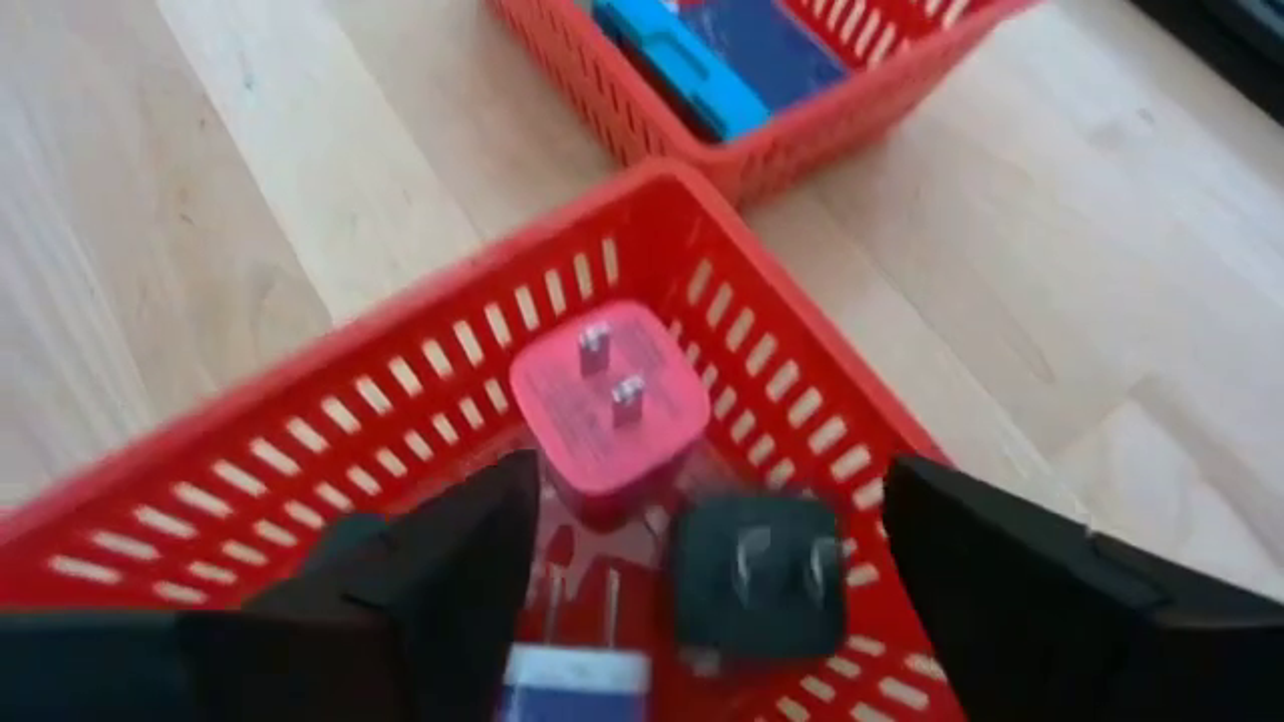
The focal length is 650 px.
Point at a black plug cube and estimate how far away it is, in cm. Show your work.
Position in the image: (759, 572)
Endpoints: (667, 577), (845, 577)
Size in pixels = 845 - 667 = 178 px
True size ~ 3.2 cm
Depth = focal length * true size / size in pixels = 650 * 3.2 / 178 = 11.7 cm
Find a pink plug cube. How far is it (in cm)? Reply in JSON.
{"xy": [608, 410], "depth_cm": 12.7}
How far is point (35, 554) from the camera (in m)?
0.102
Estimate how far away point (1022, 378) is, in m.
0.181
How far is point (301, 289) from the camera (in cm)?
17.8
